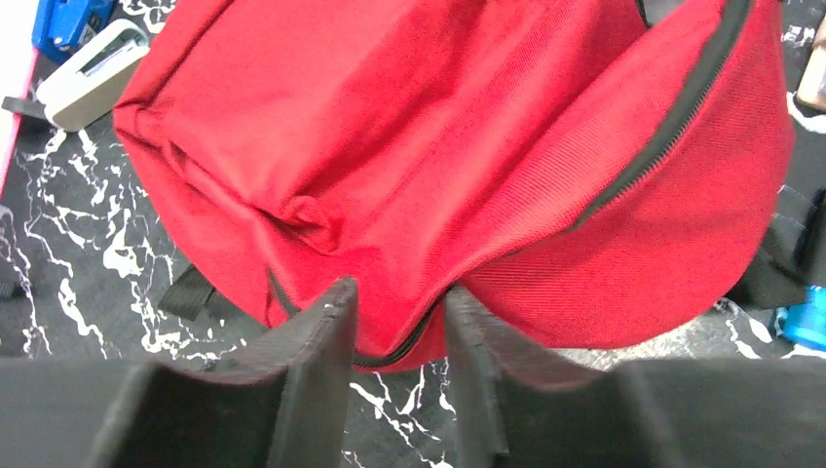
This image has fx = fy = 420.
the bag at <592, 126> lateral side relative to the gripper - Right
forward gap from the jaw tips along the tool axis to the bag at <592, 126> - 39 mm
